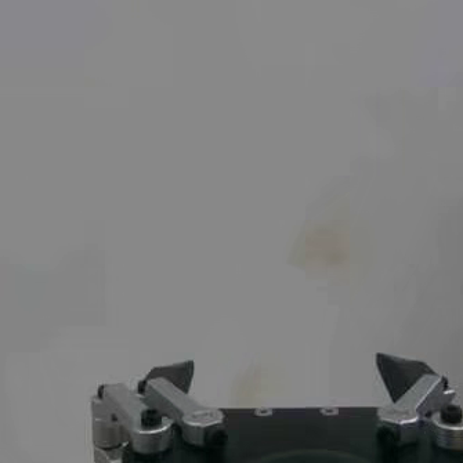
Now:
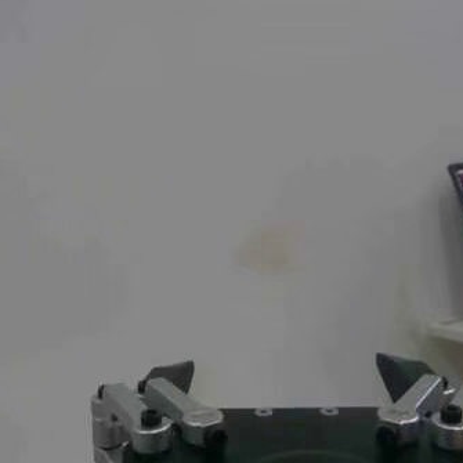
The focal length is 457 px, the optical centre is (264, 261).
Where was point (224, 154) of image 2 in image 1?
[275, 150]
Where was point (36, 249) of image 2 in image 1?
[96, 255]
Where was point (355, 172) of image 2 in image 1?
[414, 161]
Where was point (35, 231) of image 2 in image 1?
[94, 237]
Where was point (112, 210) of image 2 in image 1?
[167, 214]
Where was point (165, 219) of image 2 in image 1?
[218, 220]
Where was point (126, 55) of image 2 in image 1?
[174, 58]
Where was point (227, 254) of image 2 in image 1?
[282, 253]
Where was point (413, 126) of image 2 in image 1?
out of view
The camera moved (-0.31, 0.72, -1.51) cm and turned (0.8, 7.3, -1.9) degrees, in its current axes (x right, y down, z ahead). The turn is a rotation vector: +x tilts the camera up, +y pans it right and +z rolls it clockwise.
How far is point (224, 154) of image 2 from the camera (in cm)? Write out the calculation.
In image 1: (275, 150)
Lens distortion: small
With the camera's turn undone = (275, 150) rotated by (-0.8, -7.3, 1.9) degrees = (220, 156)
Disparity in x = 220 - 224 = -4 px, too small to triangulate
Depth by eye ~ 67.4 cm
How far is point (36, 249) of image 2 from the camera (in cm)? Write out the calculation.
In image 1: (96, 255)
Lens distortion: small
With the camera's turn undone = (96, 255) rotated by (-0.8, -7.3, 1.9) degrees = (27, 254)
Disparity in x = 27 - 36 = -9 px, too small to triangulate
Depth by eye ~ 61.5 cm
